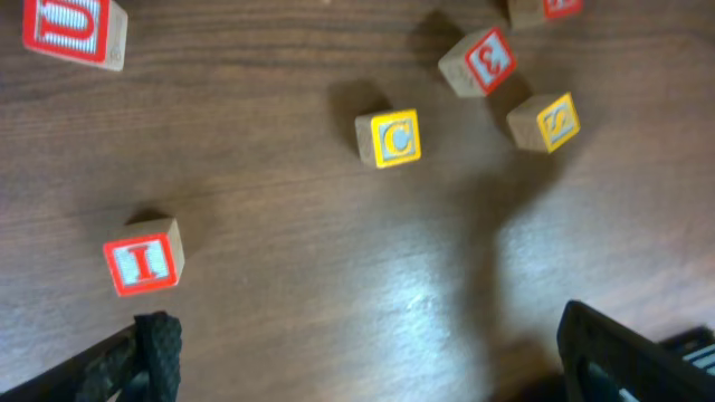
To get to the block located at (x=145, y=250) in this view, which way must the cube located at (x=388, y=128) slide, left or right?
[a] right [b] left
[b] left
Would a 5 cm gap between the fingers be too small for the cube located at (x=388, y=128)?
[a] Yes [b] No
[b] No
